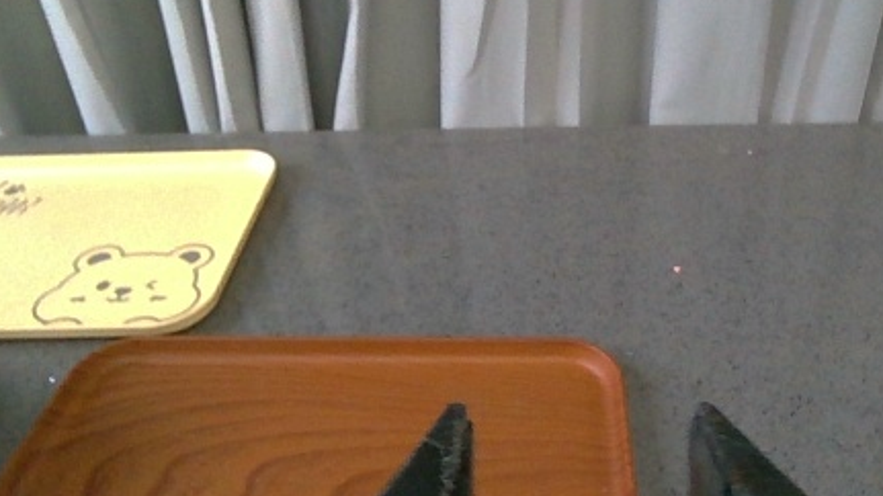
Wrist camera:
In the wrist camera image, the vertical offset of the plate at (193, 474) from the gripper's pointing line is 229 mm down.
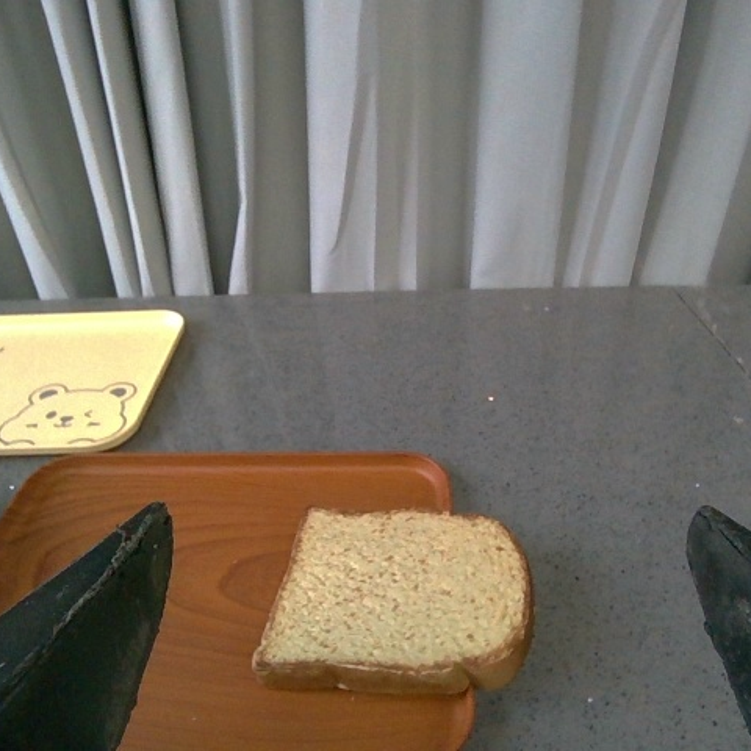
In the wrist camera image, the vertical offset of the top slice at (398, 601) from the gripper's pointing line is 205 mm down.
